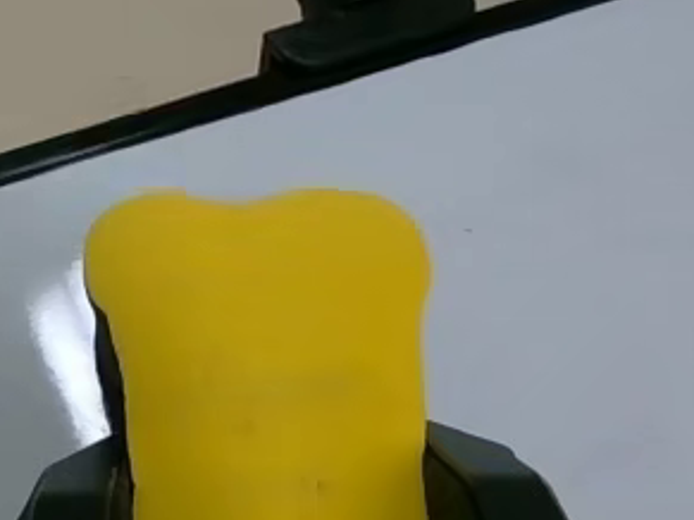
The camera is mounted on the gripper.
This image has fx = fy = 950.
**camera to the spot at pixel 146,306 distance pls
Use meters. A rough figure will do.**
~0.09 meters

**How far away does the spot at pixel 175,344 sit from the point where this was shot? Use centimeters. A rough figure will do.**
~9 centimeters

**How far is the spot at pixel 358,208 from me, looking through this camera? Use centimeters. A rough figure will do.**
~10 centimeters

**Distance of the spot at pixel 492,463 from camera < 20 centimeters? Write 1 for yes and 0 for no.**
1

